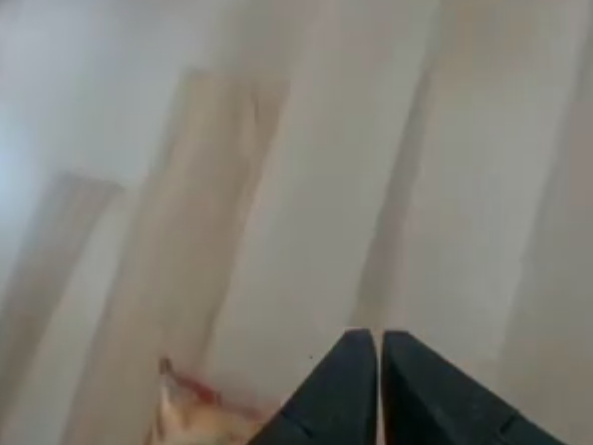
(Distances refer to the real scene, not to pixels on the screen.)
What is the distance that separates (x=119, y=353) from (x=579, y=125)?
16.7 centimetres

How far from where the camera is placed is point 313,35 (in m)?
0.231

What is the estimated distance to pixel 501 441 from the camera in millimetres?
66

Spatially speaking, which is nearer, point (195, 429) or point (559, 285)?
point (559, 285)

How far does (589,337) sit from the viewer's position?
17.8 centimetres

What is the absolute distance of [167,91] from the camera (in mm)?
244

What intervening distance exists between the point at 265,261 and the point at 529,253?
8.3 cm

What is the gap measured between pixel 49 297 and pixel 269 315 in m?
0.086

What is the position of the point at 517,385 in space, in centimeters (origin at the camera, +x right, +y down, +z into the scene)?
(6.3, 4.7, 18.1)

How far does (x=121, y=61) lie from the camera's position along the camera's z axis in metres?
0.254

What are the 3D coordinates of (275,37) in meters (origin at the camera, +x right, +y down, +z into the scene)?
(-0.007, -0.066, 0.235)

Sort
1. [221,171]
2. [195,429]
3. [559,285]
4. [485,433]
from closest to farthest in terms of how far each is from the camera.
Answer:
[485,433]
[559,285]
[195,429]
[221,171]

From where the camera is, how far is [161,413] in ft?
0.695

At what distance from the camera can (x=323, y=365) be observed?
9.0 centimetres

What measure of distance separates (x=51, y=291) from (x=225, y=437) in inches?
3.40

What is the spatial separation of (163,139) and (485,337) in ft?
0.434

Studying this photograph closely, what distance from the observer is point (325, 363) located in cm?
9.1

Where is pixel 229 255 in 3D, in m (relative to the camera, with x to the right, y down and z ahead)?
(-0.022, 0.011, 0.219)

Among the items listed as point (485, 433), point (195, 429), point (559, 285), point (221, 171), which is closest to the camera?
point (485, 433)

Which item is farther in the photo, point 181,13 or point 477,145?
point 181,13

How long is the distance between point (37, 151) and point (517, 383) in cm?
19.4

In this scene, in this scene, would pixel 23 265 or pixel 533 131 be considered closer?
pixel 533 131

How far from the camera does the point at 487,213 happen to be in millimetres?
196
